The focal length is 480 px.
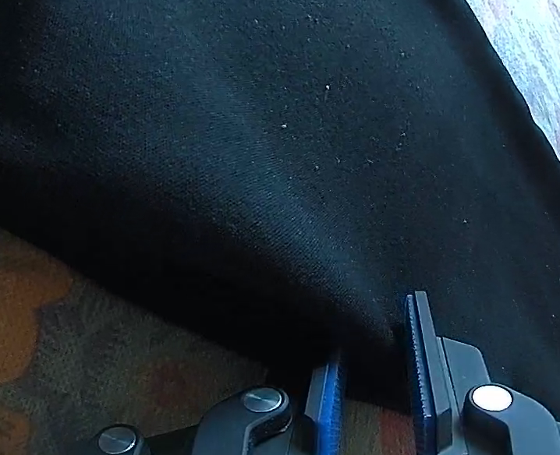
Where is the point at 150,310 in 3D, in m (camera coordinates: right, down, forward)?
(-0.028, 0.018, 0.099)

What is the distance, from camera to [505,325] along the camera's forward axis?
18.4cm

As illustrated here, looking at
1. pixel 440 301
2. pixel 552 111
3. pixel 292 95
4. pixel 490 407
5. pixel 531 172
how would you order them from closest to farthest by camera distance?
1. pixel 490 407
2. pixel 292 95
3. pixel 440 301
4. pixel 531 172
5. pixel 552 111

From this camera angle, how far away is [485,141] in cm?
19.1

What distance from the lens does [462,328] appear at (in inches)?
6.34

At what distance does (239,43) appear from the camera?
115mm

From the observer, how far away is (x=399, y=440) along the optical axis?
5.38 inches

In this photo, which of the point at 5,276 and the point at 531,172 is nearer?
the point at 5,276

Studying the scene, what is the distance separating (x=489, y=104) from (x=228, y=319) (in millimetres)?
159

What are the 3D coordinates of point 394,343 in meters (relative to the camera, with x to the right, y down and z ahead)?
(0.029, 0.031, 0.119)

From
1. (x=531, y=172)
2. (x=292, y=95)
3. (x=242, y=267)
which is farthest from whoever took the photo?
(x=531, y=172)

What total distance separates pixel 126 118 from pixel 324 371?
64mm

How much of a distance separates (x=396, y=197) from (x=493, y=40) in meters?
0.167

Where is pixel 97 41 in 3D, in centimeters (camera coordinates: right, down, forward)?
(-3.8, -3.6, 8.6)

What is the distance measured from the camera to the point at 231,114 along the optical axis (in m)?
0.106

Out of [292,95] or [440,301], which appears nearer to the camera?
[292,95]

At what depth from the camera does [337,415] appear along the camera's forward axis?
8.8 cm

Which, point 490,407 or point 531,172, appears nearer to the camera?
point 490,407

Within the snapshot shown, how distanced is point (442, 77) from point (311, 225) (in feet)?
0.325

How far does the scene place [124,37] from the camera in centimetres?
9.1

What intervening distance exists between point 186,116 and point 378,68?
0.256 feet

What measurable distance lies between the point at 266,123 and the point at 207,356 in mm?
58

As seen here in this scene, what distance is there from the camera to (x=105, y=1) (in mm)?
89
